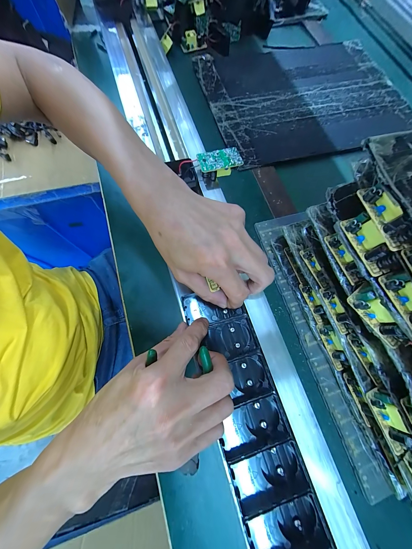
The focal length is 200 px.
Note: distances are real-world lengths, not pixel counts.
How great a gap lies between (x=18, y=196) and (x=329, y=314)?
576 mm

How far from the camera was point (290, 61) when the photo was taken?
508 millimetres

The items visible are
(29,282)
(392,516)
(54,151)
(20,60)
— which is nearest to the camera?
(20,60)

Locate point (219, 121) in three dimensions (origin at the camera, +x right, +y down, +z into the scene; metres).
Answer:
(0.030, -0.335, 0.428)

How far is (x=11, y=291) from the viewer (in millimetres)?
274

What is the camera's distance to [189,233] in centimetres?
17.2

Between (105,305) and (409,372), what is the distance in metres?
0.489

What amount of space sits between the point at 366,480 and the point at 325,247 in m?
0.290

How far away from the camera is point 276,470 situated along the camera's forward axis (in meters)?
0.203

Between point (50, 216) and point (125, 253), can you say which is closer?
point (125, 253)

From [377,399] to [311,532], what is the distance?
5.73 inches

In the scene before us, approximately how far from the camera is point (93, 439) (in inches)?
5.86

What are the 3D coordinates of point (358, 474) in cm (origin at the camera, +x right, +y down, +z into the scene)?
(18.9, 24.8, 24.3)

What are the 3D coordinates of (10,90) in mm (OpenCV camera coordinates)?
(-206, -194, 206)

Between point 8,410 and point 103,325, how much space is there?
0.174 metres

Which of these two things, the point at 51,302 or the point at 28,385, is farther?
the point at 51,302

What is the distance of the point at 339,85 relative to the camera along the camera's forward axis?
0.484 meters

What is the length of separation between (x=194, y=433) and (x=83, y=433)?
0.086 meters

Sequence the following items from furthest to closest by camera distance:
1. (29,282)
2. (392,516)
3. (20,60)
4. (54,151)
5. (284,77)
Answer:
(284,77) > (54,151) > (29,282) > (392,516) > (20,60)

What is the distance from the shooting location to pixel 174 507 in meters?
0.236

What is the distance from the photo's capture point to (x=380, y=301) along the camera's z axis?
0.191 meters

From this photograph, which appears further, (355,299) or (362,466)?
(362,466)

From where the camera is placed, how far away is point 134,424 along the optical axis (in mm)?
143
